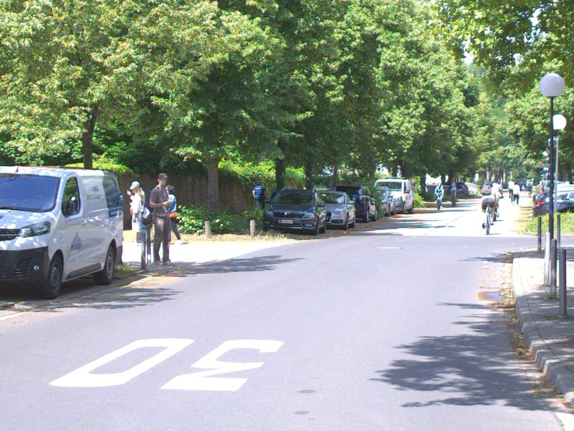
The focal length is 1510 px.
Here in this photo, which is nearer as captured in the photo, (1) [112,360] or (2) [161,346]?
(1) [112,360]

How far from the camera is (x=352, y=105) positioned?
56680mm

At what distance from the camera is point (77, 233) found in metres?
22.2

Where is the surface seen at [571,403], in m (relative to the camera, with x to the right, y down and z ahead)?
(2.09, 1.37, 11.05)

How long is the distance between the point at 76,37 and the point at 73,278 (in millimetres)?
5015

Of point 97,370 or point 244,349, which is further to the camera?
point 244,349

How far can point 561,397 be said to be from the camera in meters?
11.2

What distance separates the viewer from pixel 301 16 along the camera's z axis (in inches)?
1756

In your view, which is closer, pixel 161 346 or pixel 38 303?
pixel 161 346

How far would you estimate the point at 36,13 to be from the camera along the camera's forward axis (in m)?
18.3

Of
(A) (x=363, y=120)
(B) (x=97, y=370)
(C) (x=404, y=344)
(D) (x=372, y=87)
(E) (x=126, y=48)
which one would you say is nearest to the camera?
(B) (x=97, y=370)

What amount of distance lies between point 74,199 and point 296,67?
2999cm

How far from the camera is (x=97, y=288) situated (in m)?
23.4

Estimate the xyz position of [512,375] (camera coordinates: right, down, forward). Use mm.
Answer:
(1893, 1338, 12666)

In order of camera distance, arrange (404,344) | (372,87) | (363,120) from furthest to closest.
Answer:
(363,120)
(372,87)
(404,344)

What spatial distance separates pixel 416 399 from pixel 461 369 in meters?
1.99

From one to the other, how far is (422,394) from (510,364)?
242 cm

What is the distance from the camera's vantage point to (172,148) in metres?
53.2

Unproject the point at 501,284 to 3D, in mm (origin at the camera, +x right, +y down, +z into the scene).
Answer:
(3507, 1112, 24680)

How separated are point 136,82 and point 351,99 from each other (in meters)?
27.6

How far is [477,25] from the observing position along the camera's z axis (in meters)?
28.6

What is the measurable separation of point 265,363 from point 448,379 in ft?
5.48

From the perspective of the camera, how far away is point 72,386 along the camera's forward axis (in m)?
11.7
